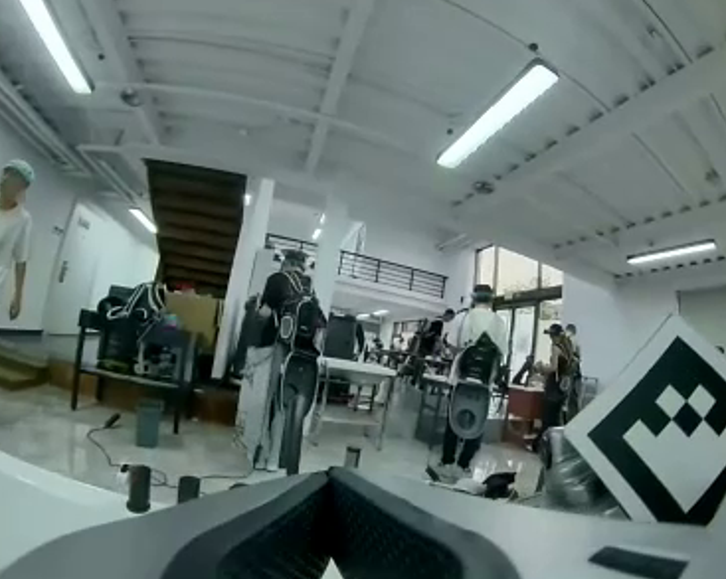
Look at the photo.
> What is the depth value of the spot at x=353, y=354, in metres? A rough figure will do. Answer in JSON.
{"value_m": 3.43}
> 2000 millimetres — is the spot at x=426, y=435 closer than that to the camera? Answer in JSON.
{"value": false}
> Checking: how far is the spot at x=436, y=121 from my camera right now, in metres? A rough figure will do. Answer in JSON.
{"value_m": 2.42}
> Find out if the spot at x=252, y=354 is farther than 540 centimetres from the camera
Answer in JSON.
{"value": false}
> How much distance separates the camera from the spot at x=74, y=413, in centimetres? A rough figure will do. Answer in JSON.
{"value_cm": 163}
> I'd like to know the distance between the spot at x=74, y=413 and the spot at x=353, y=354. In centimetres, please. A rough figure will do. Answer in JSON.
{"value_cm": 284}
